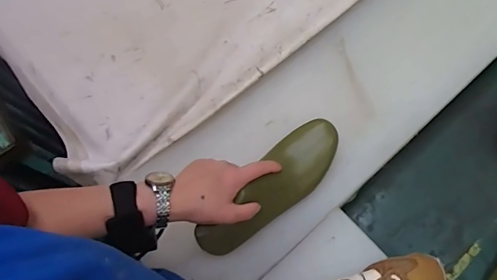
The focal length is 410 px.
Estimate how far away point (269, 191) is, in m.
0.508
